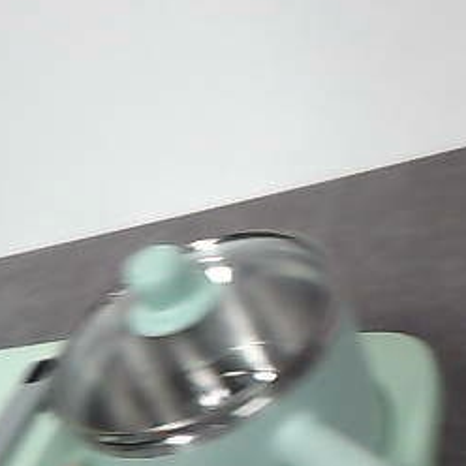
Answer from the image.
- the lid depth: 43cm
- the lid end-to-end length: 14cm
